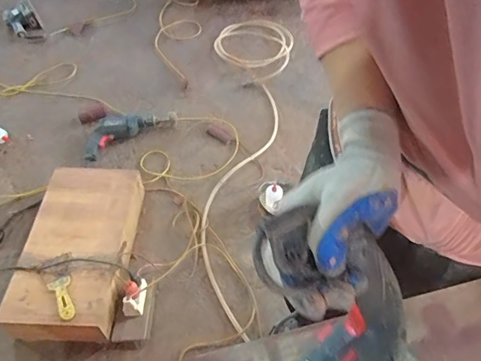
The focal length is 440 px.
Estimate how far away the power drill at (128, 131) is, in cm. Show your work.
Edge pixels: (84, 158), (174, 113)
Real size ≈ 39.8 cm
Size in pixels = √((174 − 84)² + (158 − 113)²) = 101 px
Depth = focal length × real size ÷ size in pixels = 440 × 39.8 ÷ 101 = 173.4 cm
